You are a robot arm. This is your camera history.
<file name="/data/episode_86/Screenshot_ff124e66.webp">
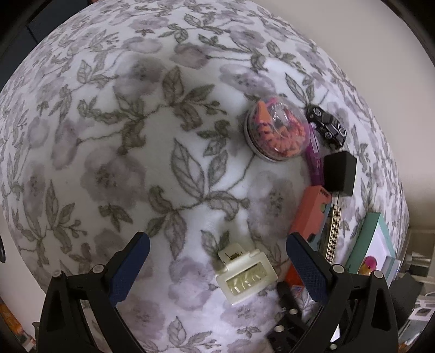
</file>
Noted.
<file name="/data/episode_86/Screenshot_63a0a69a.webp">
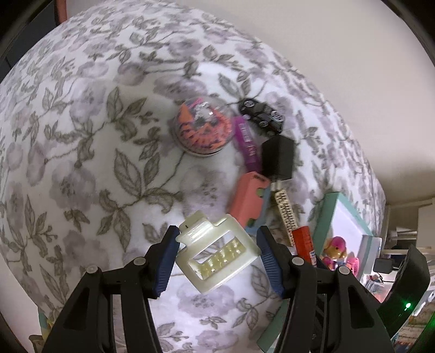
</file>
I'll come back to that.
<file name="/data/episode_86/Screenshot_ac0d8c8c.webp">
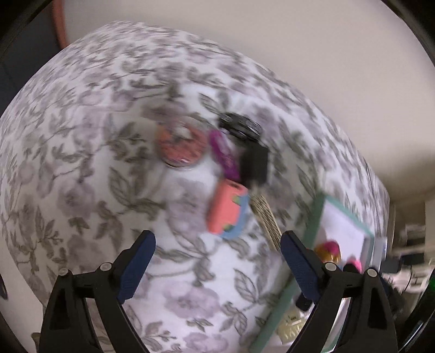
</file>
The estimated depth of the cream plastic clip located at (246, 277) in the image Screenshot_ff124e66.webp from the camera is 13 centimeters.
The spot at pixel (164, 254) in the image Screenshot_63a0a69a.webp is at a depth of 8 centimeters.
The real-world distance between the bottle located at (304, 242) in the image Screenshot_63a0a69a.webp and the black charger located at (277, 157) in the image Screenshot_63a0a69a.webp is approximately 10 centimeters.
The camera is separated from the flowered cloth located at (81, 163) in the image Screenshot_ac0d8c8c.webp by 19 centimeters.
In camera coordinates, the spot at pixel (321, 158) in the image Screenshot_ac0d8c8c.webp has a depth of 29 centimeters.
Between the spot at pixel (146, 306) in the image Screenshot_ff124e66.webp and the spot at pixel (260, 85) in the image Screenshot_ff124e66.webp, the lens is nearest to the spot at pixel (146, 306) in the image Screenshot_ff124e66.webp.
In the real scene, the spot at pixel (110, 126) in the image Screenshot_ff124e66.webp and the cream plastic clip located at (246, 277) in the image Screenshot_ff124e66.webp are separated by 20 centimeters, point to point.
